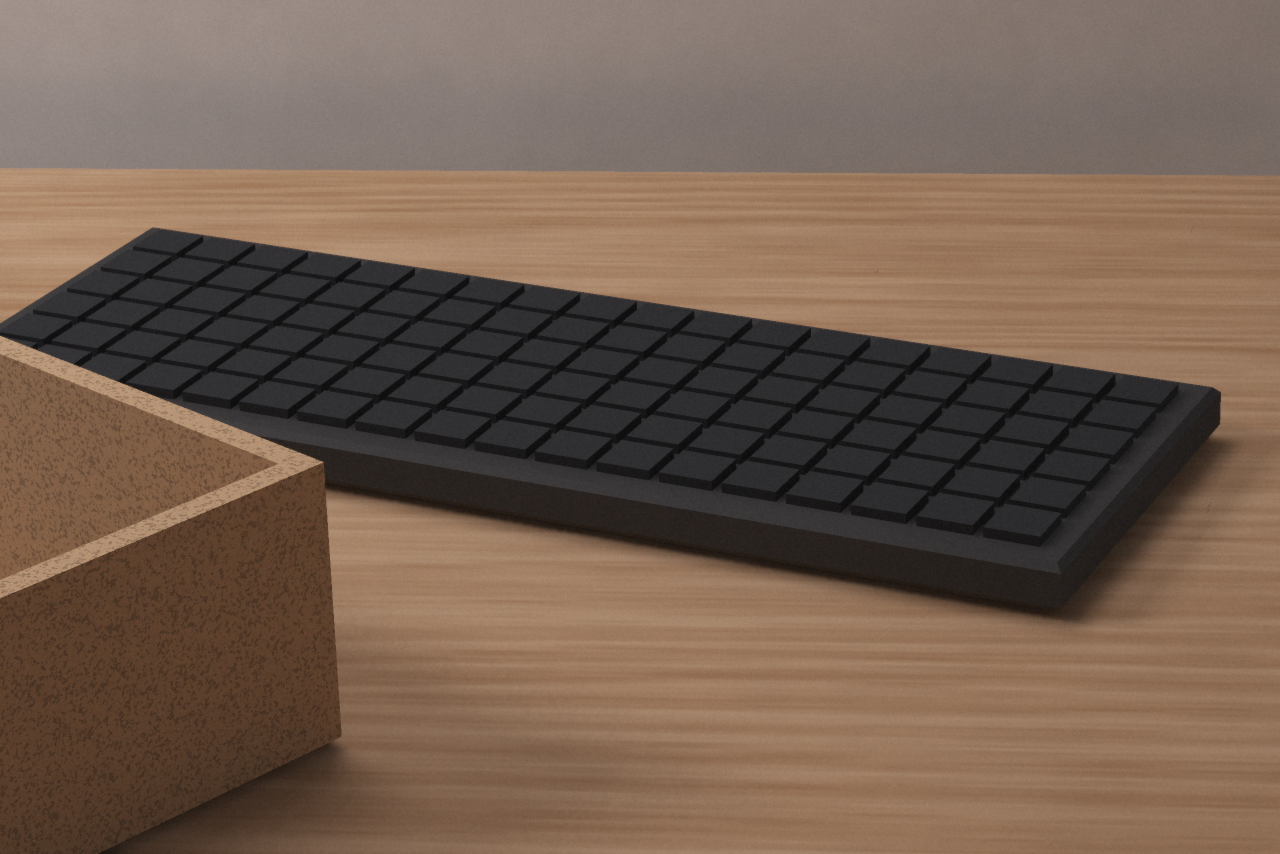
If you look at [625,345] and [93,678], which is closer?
[93,678]

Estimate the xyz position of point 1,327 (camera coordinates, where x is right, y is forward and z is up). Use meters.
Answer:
(-0.193, 1.272, 0.030)

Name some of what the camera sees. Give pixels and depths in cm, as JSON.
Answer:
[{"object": "keyboard", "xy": [641, 412], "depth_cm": 119.4}]

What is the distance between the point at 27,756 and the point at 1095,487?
1.045 ft

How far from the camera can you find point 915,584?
1.120 meters

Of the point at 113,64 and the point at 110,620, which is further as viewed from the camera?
the point at 113,64

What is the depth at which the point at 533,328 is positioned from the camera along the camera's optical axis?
49.25 inches

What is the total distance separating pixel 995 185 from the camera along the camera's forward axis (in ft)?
4.615

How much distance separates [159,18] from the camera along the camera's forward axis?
4.863 ft

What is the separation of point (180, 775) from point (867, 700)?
6.96 inches

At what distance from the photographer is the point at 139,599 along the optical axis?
0.989 meters

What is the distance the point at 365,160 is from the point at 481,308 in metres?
0.242

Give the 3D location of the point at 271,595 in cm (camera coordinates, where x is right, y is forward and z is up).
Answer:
(-8.9, 102.1, -4.1)

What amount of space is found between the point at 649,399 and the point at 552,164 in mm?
304

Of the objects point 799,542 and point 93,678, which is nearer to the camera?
point 93,678

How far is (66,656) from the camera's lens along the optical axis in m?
0.977

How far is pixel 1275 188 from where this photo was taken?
139.6 cm

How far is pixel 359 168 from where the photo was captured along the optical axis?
1.497 metres
